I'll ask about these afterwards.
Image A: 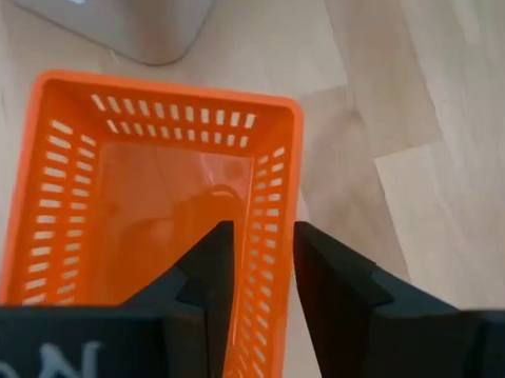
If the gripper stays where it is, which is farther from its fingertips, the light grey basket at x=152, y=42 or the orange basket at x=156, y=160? the light grey basket
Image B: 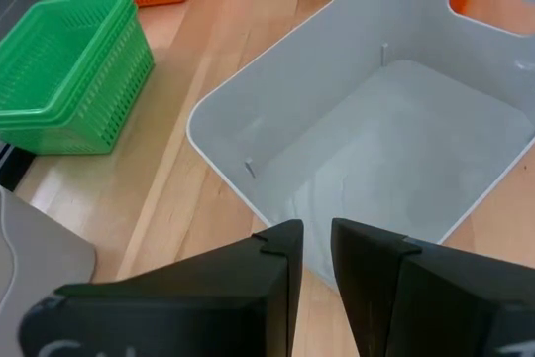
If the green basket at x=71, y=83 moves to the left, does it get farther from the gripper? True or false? true
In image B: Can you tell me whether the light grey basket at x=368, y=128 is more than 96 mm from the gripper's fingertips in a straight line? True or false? true
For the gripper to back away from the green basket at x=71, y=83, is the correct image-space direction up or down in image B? down
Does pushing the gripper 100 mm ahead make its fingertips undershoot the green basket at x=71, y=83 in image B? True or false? true
